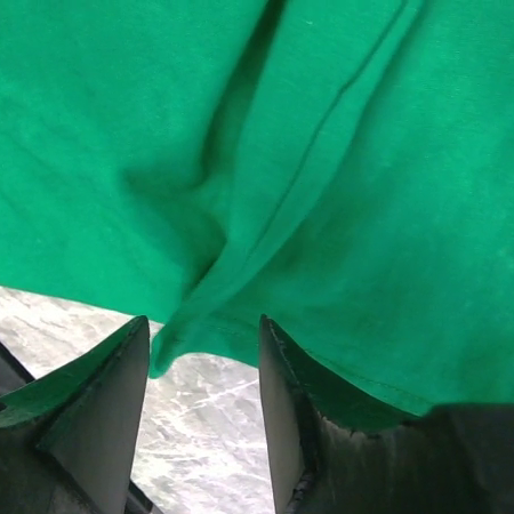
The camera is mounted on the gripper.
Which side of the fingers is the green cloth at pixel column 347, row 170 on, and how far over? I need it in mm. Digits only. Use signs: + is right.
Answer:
47
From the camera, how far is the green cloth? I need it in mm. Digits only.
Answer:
147
